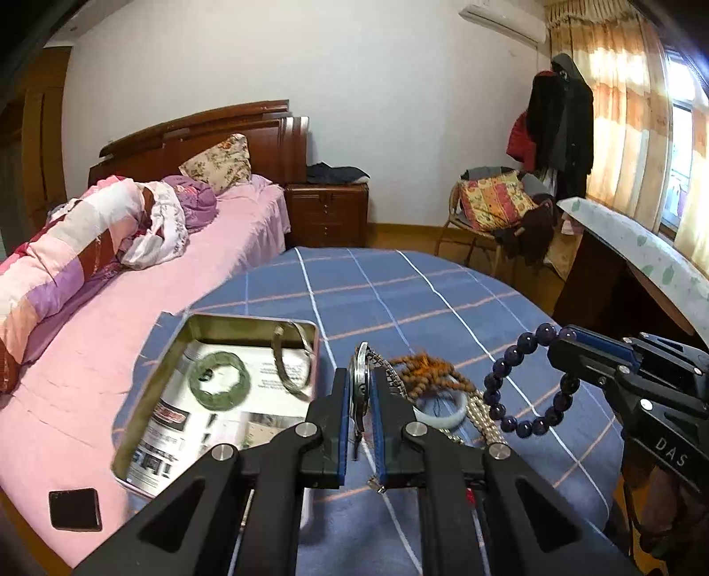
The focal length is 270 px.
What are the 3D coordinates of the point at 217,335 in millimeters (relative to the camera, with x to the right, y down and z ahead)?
(-160, 34, 284)

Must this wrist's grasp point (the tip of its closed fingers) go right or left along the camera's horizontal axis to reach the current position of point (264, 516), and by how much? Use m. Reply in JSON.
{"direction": "left", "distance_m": 0.021}

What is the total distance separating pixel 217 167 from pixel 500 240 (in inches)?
66.27

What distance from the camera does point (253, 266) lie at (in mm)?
991

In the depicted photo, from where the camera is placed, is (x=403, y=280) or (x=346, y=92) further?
(x=346, y=92)

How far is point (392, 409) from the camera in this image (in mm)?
91

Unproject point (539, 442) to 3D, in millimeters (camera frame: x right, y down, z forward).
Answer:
(185, 139, 205)

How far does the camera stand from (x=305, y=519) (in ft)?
0.514

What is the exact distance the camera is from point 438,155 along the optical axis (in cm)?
188.9

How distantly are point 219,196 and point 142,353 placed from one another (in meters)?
1.294

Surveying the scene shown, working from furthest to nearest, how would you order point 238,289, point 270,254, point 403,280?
1. point 270,254
2. point 403,280
3. point 238,289

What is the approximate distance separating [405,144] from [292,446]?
2.213 meters

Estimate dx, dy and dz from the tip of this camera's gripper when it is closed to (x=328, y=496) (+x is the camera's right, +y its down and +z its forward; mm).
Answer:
(-23, 115, 46)

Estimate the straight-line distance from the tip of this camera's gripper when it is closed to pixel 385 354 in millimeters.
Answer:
185

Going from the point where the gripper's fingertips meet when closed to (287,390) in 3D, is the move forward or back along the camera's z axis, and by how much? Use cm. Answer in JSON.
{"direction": "forward", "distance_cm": 12.5}

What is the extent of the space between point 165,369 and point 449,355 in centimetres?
31.4

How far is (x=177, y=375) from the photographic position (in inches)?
9.20

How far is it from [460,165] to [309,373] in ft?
7.459

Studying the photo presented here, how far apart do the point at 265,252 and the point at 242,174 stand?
67.5 cm

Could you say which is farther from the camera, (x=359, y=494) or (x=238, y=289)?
(x=238, y=289)

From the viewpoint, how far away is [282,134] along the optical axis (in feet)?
4.961

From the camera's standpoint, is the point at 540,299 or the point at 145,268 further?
the point at 540,299

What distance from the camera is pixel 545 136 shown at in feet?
4.091

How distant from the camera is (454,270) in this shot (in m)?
0.469

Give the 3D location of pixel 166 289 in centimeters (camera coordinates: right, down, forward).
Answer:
(-54.4, -4.7, 64.1)

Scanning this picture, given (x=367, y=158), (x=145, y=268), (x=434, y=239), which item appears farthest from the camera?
(x=434, y=239)

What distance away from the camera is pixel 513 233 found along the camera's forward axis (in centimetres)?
118.6
